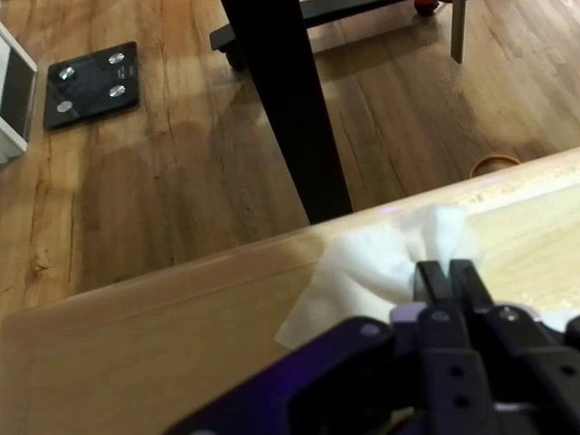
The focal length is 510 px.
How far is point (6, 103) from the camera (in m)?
1.39
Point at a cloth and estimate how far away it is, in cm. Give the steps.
Location: (361, 269)
Edge pixels: (296, 303), (477, 235)
Size in the image = √((477 − 296)² + (303 − 235)²) = 193 px
True size ≈ 6.9 cm
Distance from the camera = focal length × true size / size in the image = 510 × 6.9 / 193 = 18.2 cm
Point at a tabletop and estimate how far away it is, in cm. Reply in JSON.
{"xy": [174, 358], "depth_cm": 18.1}
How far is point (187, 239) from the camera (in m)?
1.17
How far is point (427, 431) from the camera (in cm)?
8.2
